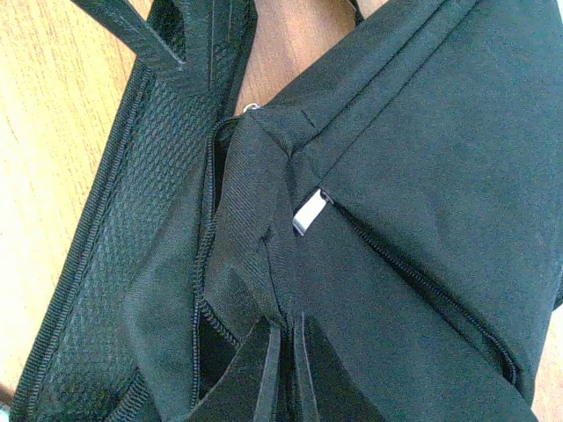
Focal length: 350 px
camera to the surface at column 29, row 360 distance pls
Report lengths in m.
Answer:
0.181
At which pixel can you see the bag, and how far away, in m?
Answer:
column 440, row 158, 0.197 meters
